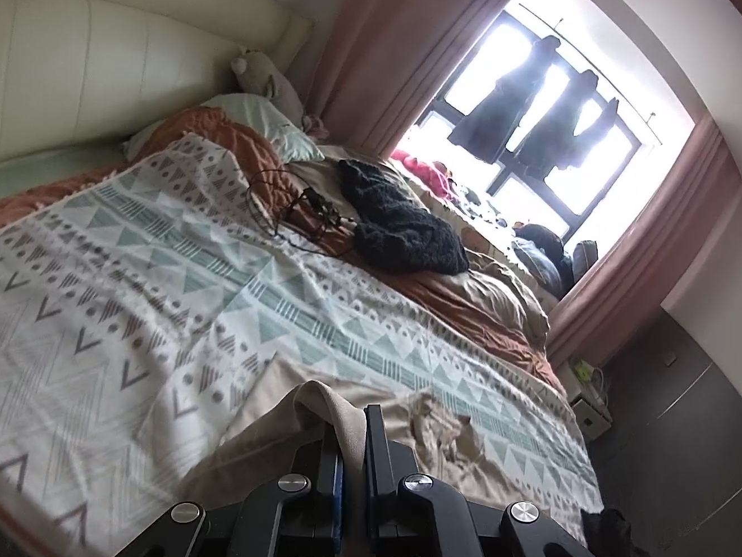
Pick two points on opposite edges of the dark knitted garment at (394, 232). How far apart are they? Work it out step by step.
Real size ≈ 48.1 cm
Edge pixels: (341, 190), (447, 274)
Size in the image = sqrt((447 - 341)^2 + (274 - 190)^2) = 135 px
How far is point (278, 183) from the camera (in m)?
0.935
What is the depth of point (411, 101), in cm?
136.1
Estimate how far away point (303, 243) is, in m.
0.896
